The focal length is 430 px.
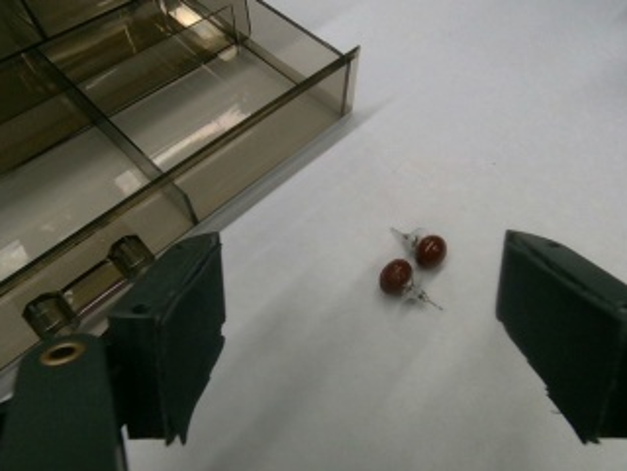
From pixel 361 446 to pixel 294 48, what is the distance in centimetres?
14.2

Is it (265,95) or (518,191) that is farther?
(265,95)

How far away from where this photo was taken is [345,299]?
5.23 inches

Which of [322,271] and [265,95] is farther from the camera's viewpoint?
[265,95]

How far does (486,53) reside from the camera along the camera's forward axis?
0.196m

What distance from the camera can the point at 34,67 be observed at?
13.9cm

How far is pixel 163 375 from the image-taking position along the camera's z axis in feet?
0.200

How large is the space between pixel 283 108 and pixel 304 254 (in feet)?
0.156

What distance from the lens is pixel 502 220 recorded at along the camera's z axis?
0.148 m

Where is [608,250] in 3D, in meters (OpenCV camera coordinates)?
(0.100, 0.005, 0.142)

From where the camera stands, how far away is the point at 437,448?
0.111 meters

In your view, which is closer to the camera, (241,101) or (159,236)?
(159,236)

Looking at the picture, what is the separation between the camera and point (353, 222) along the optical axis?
0.147m

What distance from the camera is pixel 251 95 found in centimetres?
17.8

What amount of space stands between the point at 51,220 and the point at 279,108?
87mm

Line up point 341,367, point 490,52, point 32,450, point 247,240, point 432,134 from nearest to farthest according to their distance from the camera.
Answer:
point 32,450 → point 341,367 → point 247,240 → point 432,134 → point 490,52

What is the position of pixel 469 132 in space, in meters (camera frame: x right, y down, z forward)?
(0.063, -0.041, 0.170)

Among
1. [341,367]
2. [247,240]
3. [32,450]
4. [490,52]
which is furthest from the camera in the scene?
[490,52]

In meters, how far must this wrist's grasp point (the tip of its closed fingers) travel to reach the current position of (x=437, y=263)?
0.036

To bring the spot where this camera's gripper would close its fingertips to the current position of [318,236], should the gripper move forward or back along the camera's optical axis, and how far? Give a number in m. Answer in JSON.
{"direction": "forward", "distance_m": 0.031}

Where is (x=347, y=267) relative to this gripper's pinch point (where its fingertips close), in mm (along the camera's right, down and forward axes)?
(1, 3, 25)

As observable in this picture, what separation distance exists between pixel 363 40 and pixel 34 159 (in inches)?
5.88

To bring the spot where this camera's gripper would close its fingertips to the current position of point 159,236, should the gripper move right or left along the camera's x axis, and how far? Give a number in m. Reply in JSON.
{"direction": "left", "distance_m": 0.058}

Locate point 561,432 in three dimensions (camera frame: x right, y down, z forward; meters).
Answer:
(0.067, 0.053, 0.113)

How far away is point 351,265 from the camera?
139 millimetres

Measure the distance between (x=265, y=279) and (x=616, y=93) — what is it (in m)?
0.172

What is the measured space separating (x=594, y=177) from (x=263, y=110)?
4.93 inches
